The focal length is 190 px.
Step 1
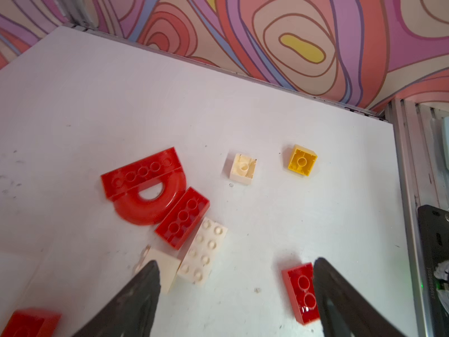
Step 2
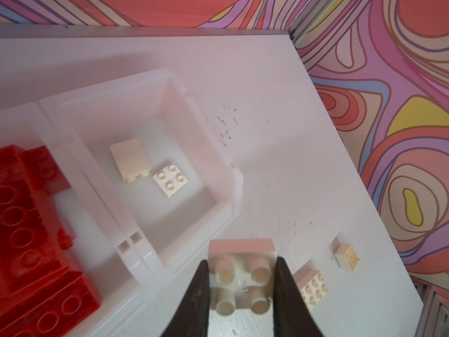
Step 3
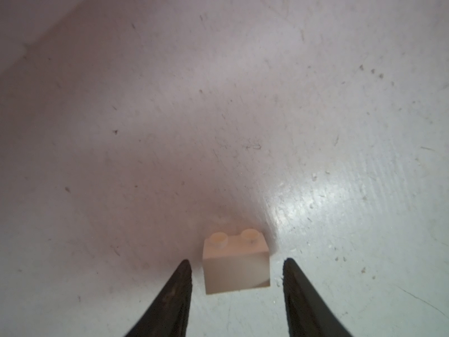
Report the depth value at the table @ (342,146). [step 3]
9.7 cm
